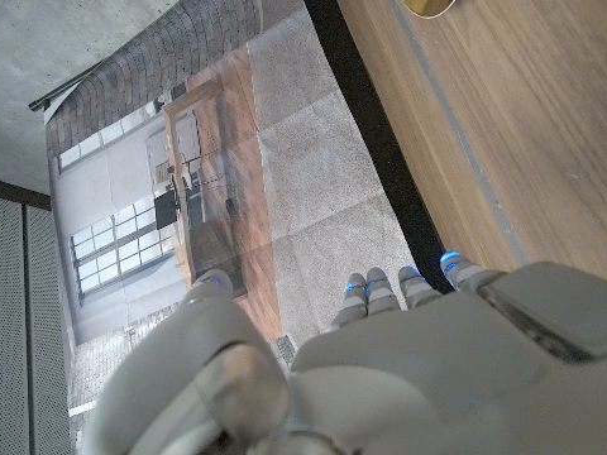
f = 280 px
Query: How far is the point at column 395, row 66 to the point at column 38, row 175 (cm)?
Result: About 156.6 cm.
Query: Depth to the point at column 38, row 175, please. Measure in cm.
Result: It's roughly 128.0 cm from the lens.
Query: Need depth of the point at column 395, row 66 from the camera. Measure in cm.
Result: 42.1 cm, roughly.
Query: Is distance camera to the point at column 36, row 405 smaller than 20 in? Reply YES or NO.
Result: NO.
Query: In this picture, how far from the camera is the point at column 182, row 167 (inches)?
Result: Roughly 26.3 in from the viewpoint.
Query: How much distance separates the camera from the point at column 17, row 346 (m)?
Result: Approximately 1.114 m.
